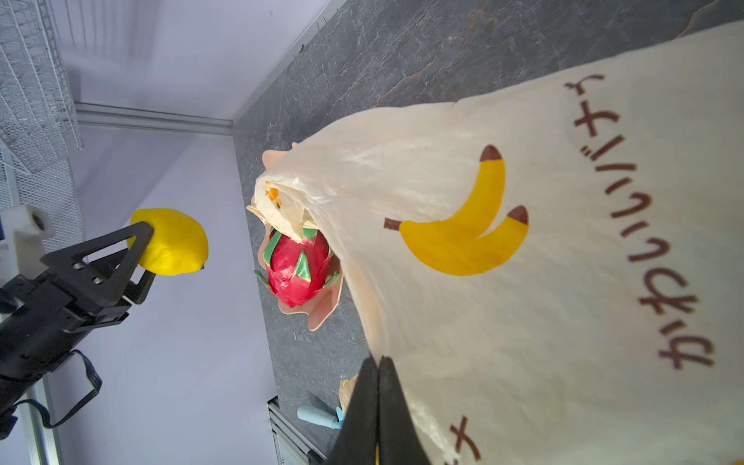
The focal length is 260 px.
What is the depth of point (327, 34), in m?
0.363
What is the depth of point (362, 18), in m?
0.314
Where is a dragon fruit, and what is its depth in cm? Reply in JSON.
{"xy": [298, 262], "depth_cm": 33.6}
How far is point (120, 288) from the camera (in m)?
0.258
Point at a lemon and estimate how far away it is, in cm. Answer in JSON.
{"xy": [176, 252], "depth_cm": 30.4}
